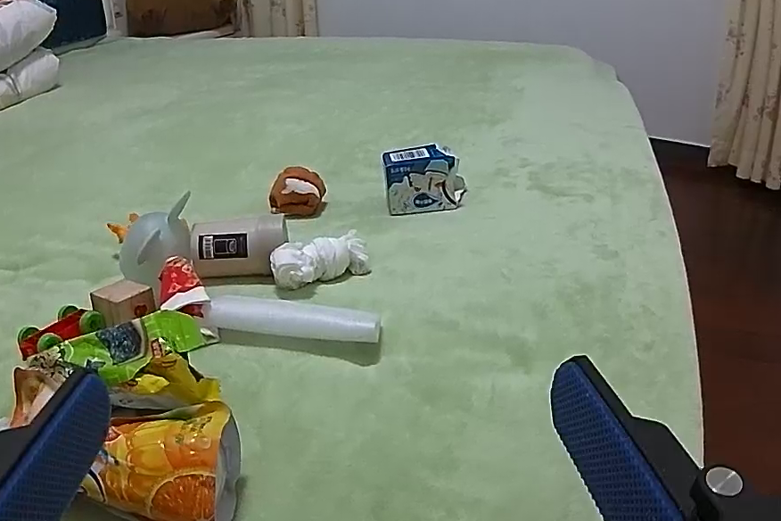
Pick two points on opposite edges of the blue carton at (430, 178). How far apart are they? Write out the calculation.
True size: about 7.5 cm
Opposite edges: (385, 185), (458, 174)
Size in the image = sqrt((458 - 385)^2 + (185 - 174)^2) = 74 px
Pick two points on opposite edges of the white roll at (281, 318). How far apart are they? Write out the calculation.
True size: about 12.0 cm
Opposite edges: (205, 312), (381, 326)
Size in the image = sqrt((381 - 205)^2 + (326 - 312)^2) = 177 px
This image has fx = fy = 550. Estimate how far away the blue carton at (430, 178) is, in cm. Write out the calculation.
Distance = focal length * true size / size in the image = 550 * 7.5 / 74 = 55.7 cm
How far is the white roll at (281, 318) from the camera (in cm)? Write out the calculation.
Distance = focal length * true size / size in the image = 550 * 12.0 / 177 = 37.3 cm
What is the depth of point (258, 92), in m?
1.08
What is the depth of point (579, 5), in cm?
196.1
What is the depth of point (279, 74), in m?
1.25
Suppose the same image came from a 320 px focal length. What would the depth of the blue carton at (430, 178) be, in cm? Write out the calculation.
Distance = focal length * true size / size in the image = 320 * 7.5 / 74 = 32.4 cm
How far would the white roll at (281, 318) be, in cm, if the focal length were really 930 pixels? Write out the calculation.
Distance = focal length * true size / size in the image = 930 * 12.0 / 177 = 63.1 cm
